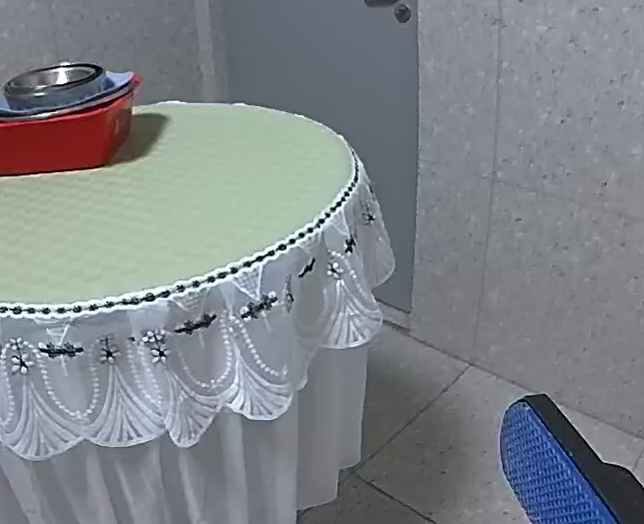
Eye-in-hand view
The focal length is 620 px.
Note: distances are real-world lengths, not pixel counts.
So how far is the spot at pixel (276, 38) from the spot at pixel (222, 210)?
144.1cm.

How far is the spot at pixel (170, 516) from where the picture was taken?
56.2cm.

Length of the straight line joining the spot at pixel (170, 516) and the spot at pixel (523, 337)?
124.6cm.

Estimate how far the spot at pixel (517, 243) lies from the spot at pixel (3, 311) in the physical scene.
131.5cm.

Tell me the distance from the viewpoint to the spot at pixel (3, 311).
44.4cm.

